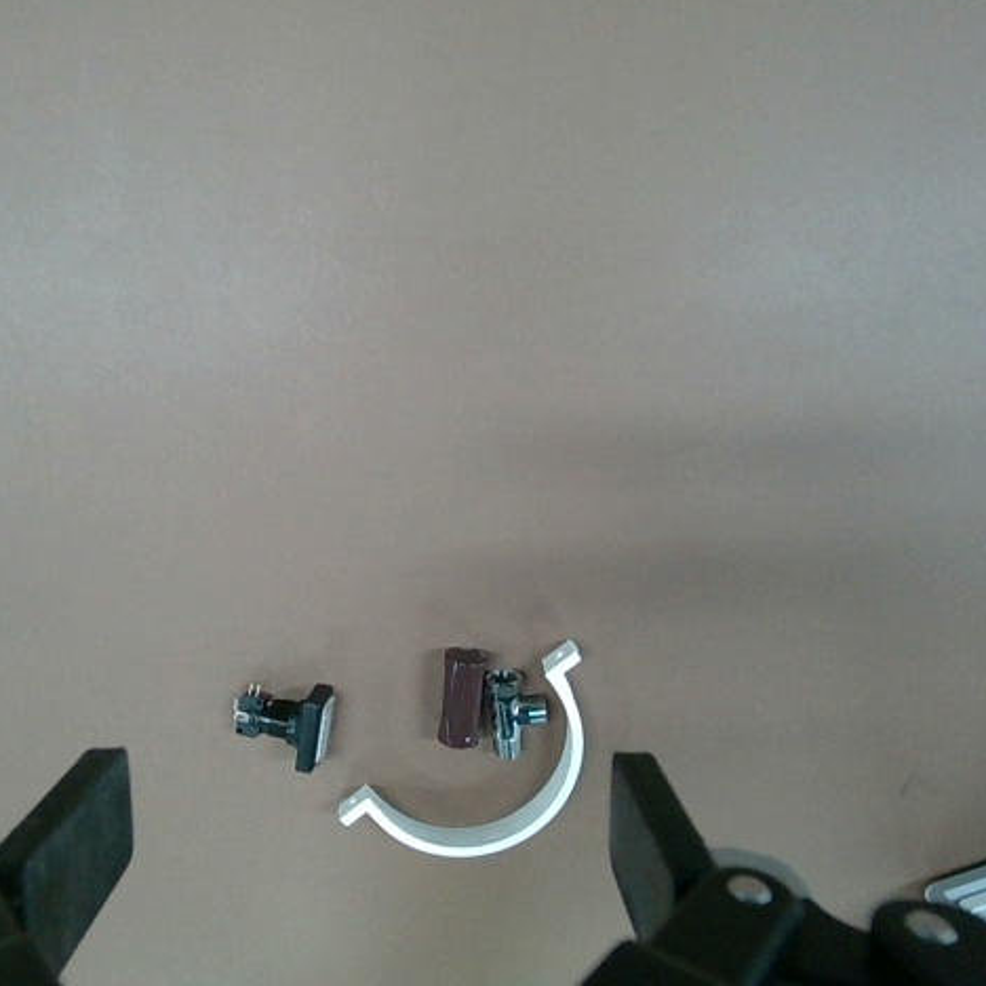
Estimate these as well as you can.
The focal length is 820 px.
Sideways move to line up with the black clip at (293, 721), please.
Answer:
7.5 cm to the left
how far in front of the tool tip is the black clip at (293, 721), along the approach
Answer:
approximately 36.5 cm
